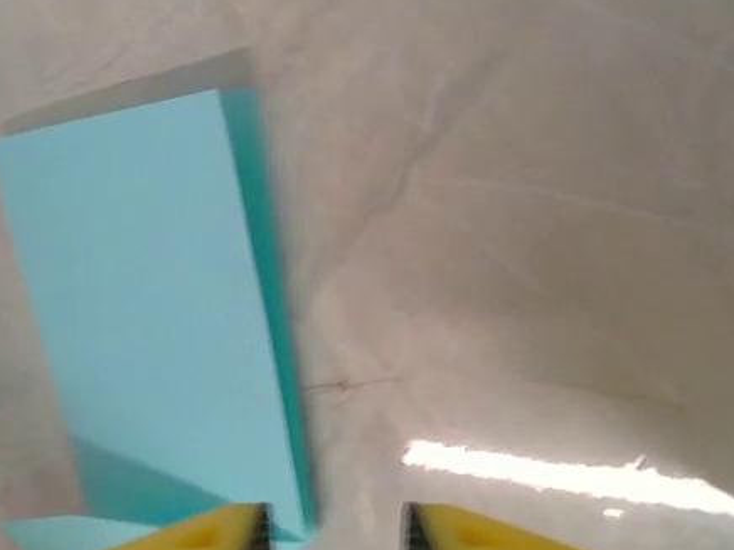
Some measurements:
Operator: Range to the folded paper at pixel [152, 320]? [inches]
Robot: Around 6.4 inches
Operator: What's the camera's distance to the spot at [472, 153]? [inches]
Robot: Around 4.2 inches
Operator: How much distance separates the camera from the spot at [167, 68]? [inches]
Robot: Around 5.4 inches
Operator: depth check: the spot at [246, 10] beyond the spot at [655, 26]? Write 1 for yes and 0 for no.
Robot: 1
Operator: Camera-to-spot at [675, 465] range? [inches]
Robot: Around 4.0 inches
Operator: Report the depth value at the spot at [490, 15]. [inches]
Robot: Around 3.9 inches
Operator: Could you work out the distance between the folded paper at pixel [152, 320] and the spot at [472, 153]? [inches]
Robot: Around 3.7 inches
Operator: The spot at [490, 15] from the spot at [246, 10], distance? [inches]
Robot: Around 1.9 inches
